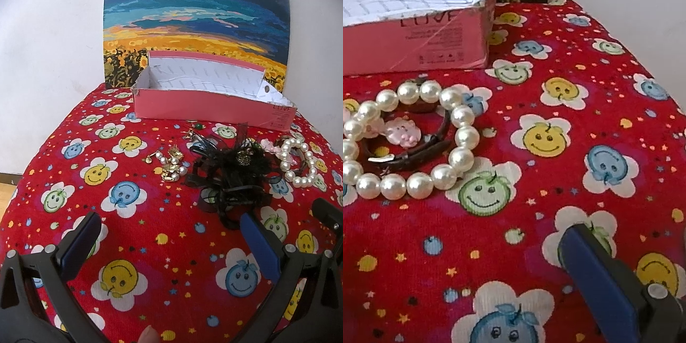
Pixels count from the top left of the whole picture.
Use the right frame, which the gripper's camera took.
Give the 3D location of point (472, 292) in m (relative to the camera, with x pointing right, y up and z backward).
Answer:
(-0.015, -0.049, -0.115)

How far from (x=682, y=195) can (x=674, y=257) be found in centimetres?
4.3

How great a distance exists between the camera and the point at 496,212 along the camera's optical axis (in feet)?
0.474

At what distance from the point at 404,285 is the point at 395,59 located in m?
0.172

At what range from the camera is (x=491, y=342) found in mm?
103

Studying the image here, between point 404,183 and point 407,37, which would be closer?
point 404,183

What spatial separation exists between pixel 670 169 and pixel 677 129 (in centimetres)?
4.4

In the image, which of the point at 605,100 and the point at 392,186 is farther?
the point at 605,100

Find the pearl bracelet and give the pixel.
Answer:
(408, 139)

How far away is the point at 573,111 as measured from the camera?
20.3 cm

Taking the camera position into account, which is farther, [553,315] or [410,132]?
[410,132]

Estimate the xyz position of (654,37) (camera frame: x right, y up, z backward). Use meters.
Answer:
(0.270, 0.228, -0.470)

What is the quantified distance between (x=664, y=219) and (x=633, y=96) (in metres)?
0.111

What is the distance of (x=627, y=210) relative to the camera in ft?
0.499

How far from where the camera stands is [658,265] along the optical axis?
0.131 meters

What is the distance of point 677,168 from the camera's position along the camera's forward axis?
6.89 inches

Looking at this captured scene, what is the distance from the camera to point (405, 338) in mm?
98

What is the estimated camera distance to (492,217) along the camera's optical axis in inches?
5.60
